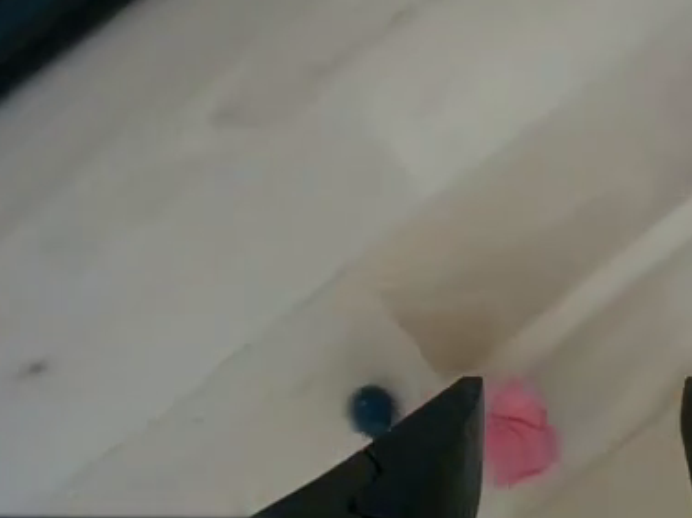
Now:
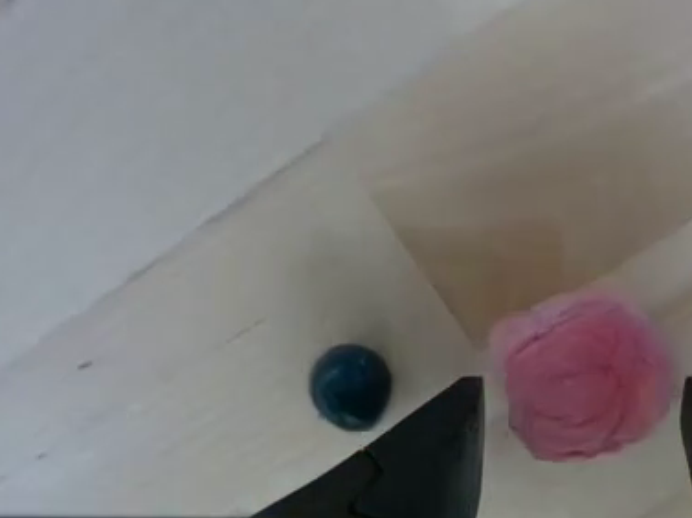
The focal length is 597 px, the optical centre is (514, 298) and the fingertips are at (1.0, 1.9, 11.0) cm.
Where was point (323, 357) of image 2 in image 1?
[354, 394]
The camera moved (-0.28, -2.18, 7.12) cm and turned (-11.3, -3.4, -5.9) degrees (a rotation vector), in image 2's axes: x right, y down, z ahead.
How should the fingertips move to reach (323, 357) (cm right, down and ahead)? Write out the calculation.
In image 1: (354, 394)
Lens distortion: small
Without the rotation = (354, 394) rotated by (11.3, 3.4, 5.9) degrees = (390, 260)
Parallax in y = 260 - 357 = -97 px
Pixels from centre = 260 - 298 = -38 px
Depth = (focal length * move down - pixels from centre * move ahead) / parallax = (597 * (-2.18) - (-38) * 7.12) / (-97) = (-1301.46 - (-270.56)) / (-97) = -1030.9 / (-97) = 10.6 cm
Right of the camera = (x - centre x) * depth / focal length = (323 - 514) * 10.6 / 597 = -3.4 cm
Down from the camera = (y - centre y) * depth / focal length = (357 - 298) * 10.6 / 597 = 1.0 cm
From the fingertips = (right, down, depth) - fingertips = (-3.4, 1.0, 10.6) - (1.0, 1.9, 11.0) = (-4.4, -0.9, -0.4) cm
Is that point where the fingertips would close? maybe
